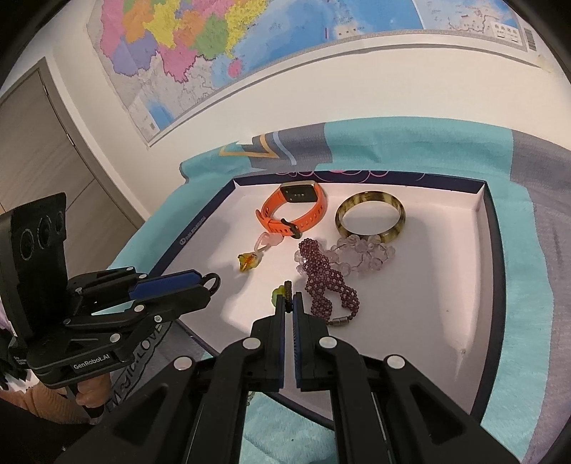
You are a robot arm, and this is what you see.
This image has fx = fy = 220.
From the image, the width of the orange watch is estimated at 6.6 cm.
